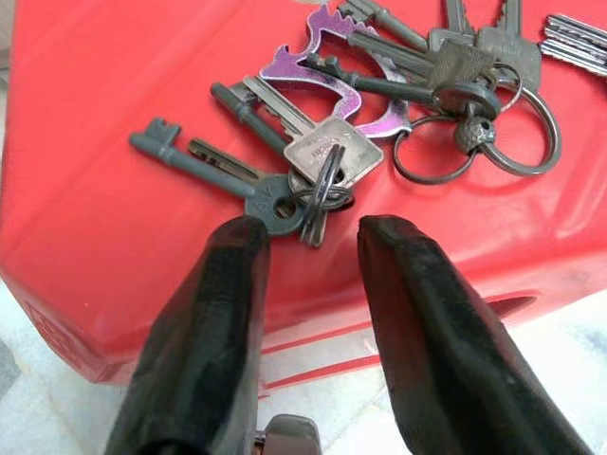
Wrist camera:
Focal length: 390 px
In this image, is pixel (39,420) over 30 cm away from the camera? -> Yes.
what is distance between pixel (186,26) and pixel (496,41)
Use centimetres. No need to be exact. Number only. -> 10
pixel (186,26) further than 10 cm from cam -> Yes.
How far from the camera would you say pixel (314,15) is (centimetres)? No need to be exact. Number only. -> 13
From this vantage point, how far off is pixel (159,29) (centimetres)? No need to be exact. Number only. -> 13
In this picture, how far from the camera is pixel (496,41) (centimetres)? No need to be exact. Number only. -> 12
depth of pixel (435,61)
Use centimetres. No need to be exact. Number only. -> 11
